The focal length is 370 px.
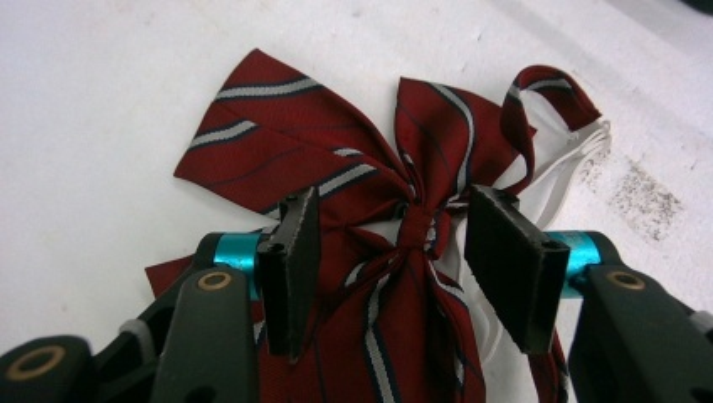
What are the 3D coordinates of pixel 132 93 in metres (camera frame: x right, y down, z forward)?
(-0.094, -0.045, 0.153)

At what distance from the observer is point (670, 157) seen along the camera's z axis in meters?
0.145

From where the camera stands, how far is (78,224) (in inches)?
5.36

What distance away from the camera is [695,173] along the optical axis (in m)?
0.143

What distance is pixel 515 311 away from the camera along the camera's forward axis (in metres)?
0.076

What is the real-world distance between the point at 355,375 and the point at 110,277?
0.095m

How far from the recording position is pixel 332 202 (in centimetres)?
13.1

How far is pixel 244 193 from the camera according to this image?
136 millimetres

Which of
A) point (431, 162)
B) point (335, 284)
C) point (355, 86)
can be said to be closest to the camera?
point (335, 284)

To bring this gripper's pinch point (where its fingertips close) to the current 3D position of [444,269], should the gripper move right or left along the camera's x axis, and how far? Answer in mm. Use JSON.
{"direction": "right", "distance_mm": 22}

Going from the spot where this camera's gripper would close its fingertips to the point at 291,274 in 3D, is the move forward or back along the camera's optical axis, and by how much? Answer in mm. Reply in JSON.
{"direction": "back", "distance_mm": 40}

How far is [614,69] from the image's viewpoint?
0.515 feet

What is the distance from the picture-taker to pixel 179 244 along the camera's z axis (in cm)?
13.4

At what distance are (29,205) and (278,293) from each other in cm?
12.8

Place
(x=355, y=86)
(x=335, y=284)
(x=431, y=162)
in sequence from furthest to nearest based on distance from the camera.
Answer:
(x=355, y=86)
(x=431, y=162)
(x=335, y=284)

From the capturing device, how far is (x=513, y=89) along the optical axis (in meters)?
0.124

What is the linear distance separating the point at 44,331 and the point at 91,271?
0.078 feet

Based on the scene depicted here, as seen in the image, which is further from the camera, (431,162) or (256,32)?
(256,32)

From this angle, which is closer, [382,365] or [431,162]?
[382,365]

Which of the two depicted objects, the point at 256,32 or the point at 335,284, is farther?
the point at 256,32

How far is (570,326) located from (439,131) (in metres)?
0.076

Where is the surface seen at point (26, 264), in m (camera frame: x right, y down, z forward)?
(-0.120, 0.023, 0.131)

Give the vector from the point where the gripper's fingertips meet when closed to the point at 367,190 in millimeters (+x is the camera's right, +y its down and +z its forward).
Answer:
(-5, -10, 17)

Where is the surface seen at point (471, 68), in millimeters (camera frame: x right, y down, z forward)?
(49, -57, 155)

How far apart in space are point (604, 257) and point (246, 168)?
0.376ft

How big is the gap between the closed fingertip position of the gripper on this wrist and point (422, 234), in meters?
0.013
